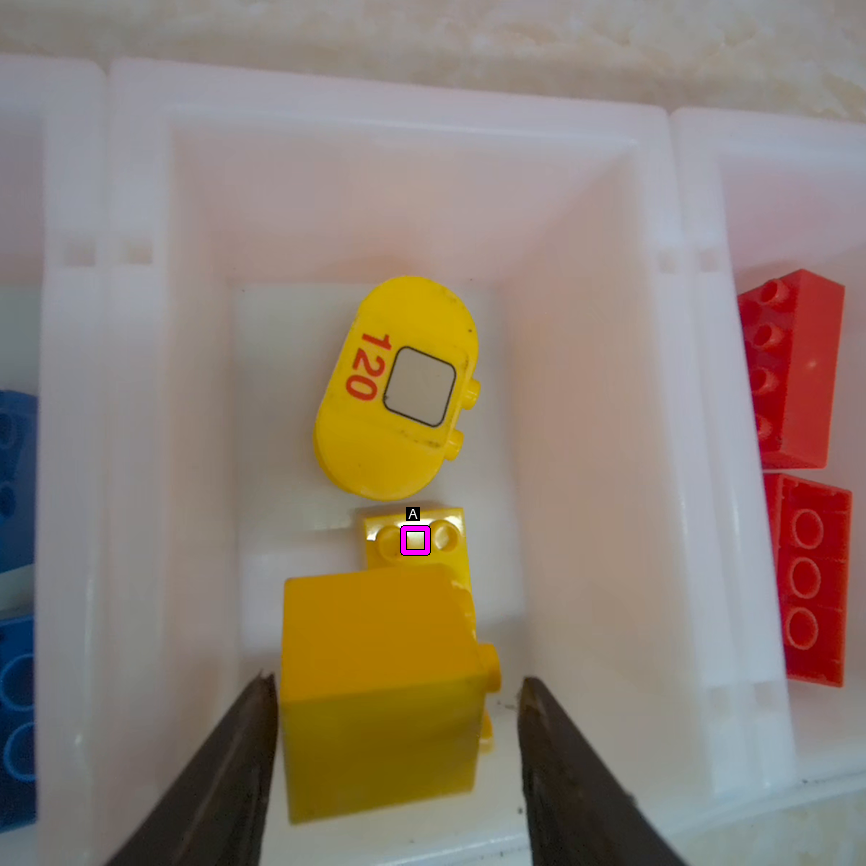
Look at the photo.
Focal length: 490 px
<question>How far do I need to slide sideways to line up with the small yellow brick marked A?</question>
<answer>7 mm right</answer>
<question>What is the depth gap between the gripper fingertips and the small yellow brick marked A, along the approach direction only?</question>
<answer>56 mm</answer>
